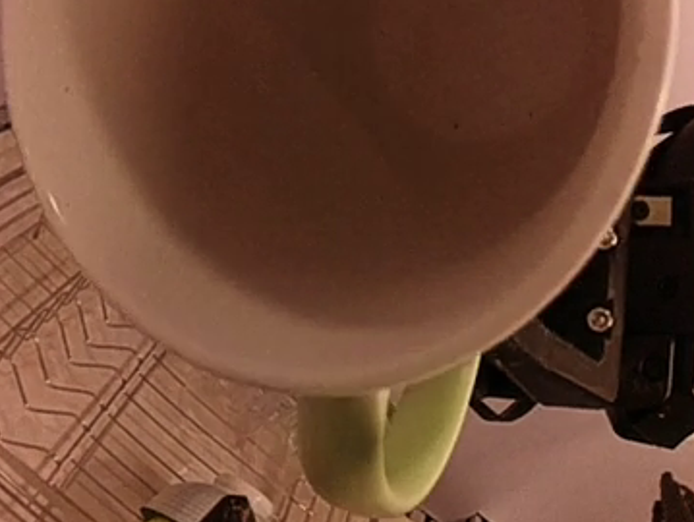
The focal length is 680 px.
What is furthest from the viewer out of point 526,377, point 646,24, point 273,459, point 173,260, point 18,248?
point 273,459

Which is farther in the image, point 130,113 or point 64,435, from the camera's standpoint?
point 64,435

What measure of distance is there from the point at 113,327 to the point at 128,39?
58.2 centimetres

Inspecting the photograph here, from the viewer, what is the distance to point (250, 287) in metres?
0.088

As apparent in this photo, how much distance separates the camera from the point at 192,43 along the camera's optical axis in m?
0.097

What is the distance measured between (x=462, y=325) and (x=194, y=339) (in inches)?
1.20

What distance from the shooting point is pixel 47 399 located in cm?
52.6

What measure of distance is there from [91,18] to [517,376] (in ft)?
0.414

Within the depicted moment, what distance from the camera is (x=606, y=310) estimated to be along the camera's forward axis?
17.5cm

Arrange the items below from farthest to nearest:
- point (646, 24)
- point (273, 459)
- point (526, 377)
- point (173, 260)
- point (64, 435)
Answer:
point (273, 459) → point (64, 435) → point (526, 377) → point (173, 260) → point (646, 24)

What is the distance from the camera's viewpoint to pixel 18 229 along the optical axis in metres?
0.619

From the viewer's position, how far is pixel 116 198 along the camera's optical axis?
8.7cm

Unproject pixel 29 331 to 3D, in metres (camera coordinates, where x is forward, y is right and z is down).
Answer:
(0.556, -0.278, 0.066)

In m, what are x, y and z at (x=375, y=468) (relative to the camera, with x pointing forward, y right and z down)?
(0.093, 0.004, 0.029)

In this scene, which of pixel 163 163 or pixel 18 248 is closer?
pixel 163 163

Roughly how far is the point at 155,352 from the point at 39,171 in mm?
596

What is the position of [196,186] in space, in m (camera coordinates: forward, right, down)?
(0.095, -0.021, -0.010)

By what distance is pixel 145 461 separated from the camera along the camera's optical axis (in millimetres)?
555

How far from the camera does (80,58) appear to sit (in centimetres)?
8.5

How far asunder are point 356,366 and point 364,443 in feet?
0.089

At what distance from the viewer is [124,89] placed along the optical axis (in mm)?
91

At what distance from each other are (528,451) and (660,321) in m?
0.619

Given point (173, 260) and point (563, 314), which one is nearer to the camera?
point (173, 260)
